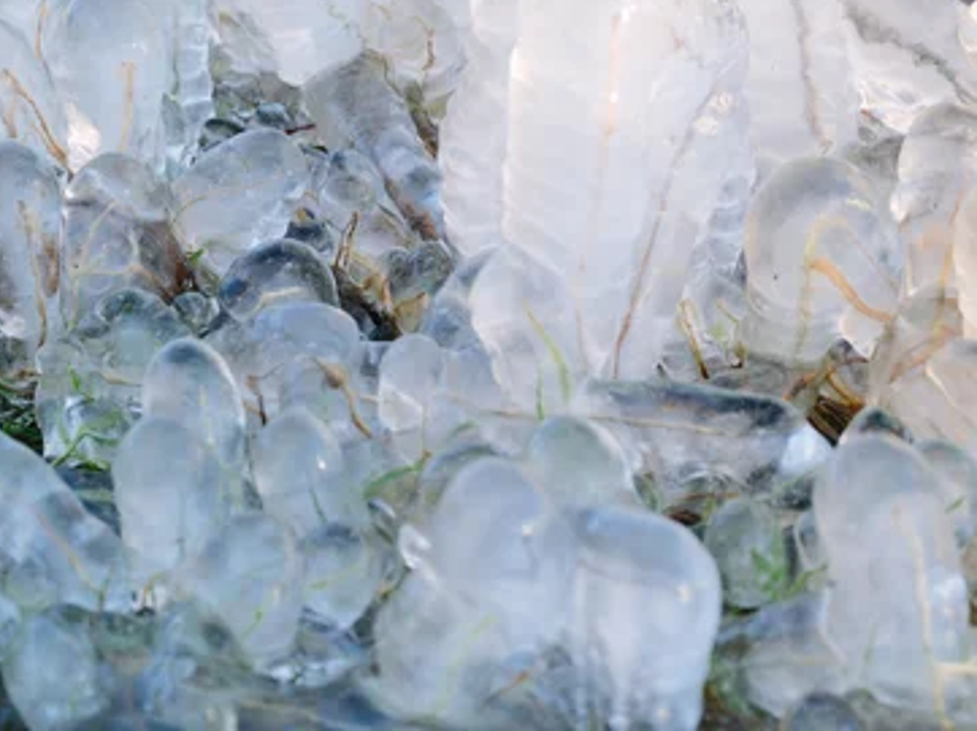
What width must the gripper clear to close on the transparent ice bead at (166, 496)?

~21 millimeters

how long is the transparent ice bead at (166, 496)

~31 millimeters

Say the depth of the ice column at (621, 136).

~601 millimeters

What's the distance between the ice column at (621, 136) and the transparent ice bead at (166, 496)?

~116 millimeters

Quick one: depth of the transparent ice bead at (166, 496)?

~571 millimeters

